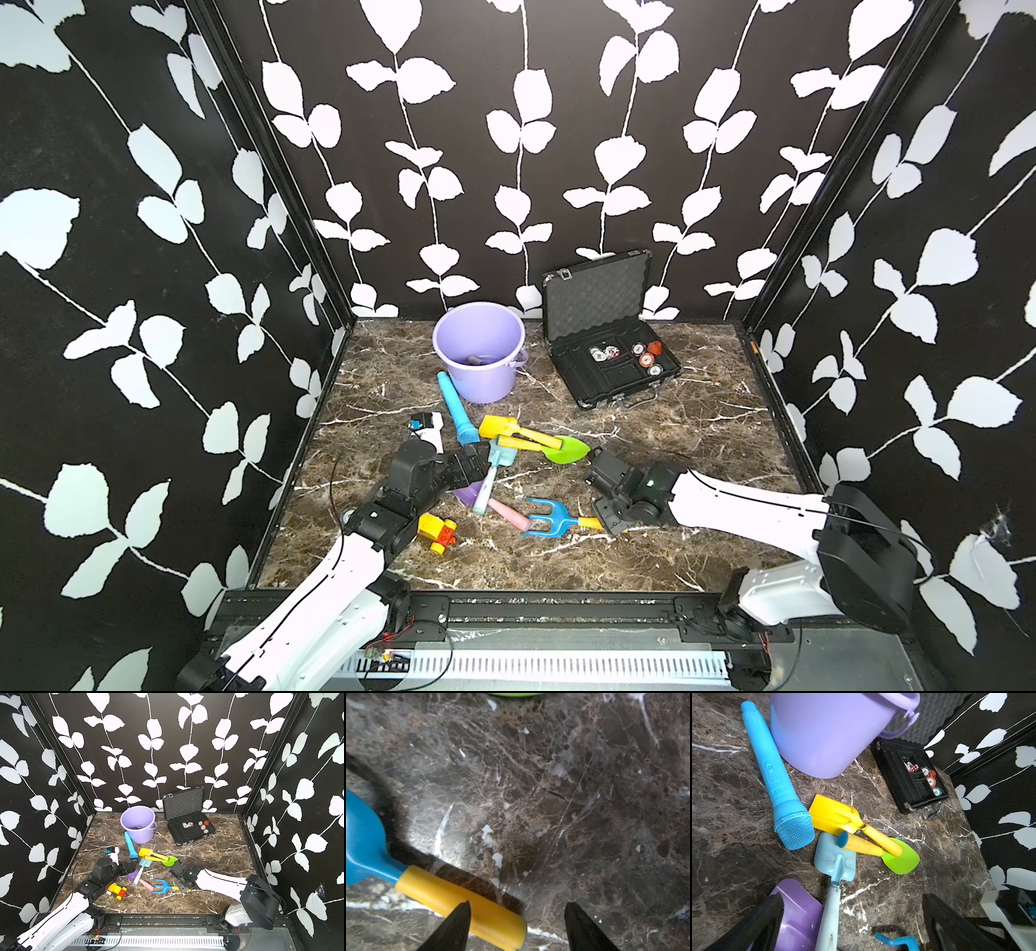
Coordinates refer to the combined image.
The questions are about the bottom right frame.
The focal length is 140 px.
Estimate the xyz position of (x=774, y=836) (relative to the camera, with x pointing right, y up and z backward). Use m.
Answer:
(-0.125, -0.019, -0.192)

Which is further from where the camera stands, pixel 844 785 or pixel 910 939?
pixel 844 785

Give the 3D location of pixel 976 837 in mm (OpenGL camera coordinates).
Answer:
(530, -70, -735)

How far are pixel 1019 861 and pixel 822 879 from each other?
780 mm

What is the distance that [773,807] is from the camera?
0.593ft

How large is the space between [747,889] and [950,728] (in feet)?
2.524

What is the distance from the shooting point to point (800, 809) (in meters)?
0.181

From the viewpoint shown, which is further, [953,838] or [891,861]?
[953,838]

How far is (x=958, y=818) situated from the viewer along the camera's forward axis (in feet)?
2.103

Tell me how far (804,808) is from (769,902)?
0.128 meters

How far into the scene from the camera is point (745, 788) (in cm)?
18.9

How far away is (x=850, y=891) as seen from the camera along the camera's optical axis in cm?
23.4

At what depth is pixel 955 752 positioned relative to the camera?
710 mm

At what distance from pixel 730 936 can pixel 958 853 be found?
1.957ft

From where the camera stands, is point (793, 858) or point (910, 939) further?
point (910, 939)

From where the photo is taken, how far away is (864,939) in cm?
22.0

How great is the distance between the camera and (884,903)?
0.264 meters
